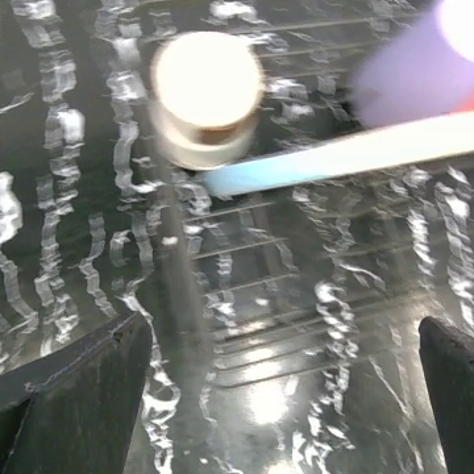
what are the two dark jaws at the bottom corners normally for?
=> They're gripper fingers, used to grasp and hold objects.
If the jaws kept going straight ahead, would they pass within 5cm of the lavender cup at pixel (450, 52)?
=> no
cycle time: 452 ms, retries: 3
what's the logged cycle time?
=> 452 ms
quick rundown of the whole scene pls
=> A dark, shiny surface with white marbled veins fills most of the view, with thin dark lines running across part of it. A cream round object, a long pale strip with a bluish end and a purple object are toward the top. The image is a bit blurry and has bright glare spots.
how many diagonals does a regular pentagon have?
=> A regular pentagon has five diagonals.
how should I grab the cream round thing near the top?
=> Center the jaws around its sides and close gently so it doesn't tip or slip.
